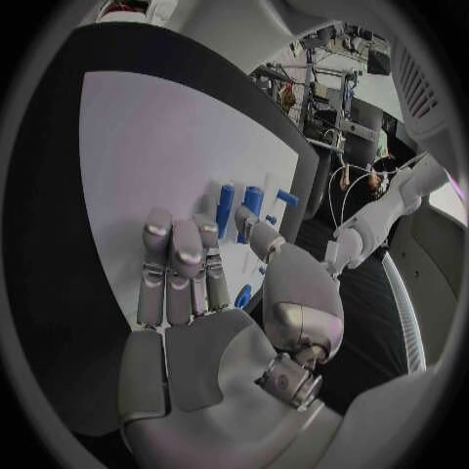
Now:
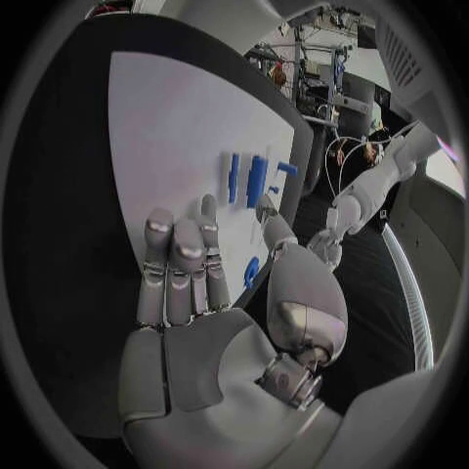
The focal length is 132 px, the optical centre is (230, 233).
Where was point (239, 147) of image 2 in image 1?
[233, 176]
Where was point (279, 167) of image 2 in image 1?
[279, 195]
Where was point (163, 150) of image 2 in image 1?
[140, 181]
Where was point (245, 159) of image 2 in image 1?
[237, 191]
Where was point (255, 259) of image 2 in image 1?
[247, 287]
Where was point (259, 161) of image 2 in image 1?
[253, 194]
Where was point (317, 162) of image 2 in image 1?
[320, 187]
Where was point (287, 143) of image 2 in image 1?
[290, 169]
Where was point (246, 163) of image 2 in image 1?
[238, 196]
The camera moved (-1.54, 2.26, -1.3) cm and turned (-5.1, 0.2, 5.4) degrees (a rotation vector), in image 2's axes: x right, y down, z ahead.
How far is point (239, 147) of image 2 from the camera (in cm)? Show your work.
In image 1: (233, 176)
Lens distortion: too large to triangulate
Estimated depth ≈ 15.7 cm
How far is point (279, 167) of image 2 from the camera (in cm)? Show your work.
In image 1: (279, 195)
Lens distortion: too large to triangulate
Estimated depth ≈ 25.6 cm
